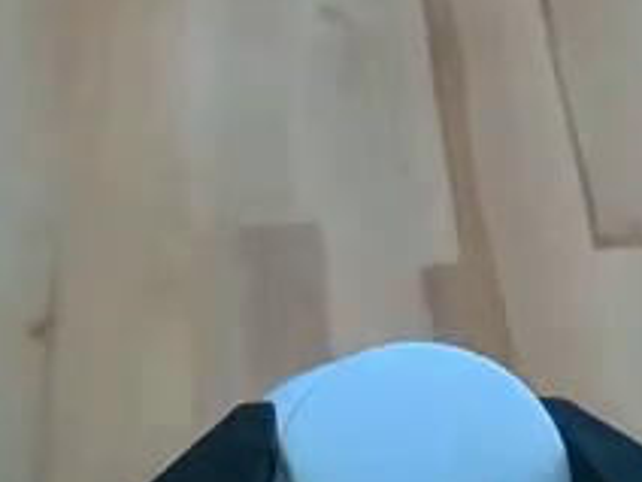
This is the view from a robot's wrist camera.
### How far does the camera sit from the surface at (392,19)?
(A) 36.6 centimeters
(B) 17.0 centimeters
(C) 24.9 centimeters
A

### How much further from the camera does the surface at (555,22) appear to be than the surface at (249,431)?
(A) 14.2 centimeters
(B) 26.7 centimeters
B

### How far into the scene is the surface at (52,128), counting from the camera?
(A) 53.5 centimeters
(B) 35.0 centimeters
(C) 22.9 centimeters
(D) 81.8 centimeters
B

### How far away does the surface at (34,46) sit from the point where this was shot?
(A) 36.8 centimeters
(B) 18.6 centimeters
A

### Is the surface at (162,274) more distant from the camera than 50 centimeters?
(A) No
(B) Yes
A

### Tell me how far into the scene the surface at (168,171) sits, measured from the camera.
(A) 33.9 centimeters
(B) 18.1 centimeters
A

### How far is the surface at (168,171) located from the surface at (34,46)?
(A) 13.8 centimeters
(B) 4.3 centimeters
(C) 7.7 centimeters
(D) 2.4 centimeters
C

